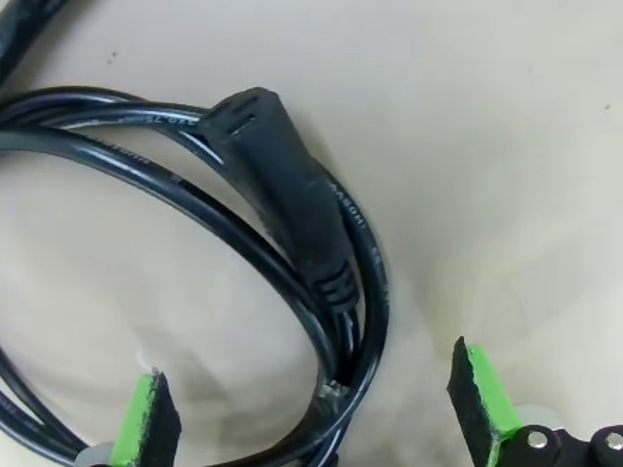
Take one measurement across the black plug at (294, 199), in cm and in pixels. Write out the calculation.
True size: about 1.7 cm
Endpoints: (262, 220), (328, 179)
Size in pixels = sqrt((328 - 262)^2 + (220 - 179)^2) = 78 px
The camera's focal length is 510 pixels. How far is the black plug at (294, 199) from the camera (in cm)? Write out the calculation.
Distance = focal length * true size / size in pixels = 510 * 1.7 / 78 = 11.1 cm
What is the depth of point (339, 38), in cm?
12.0
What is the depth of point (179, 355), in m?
0.16
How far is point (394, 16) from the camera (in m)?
0.12
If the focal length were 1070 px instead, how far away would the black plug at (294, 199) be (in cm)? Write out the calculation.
Distance = focal length * true size / size in pixels = 1070 * 1.7 / 78 = 23.3 cm
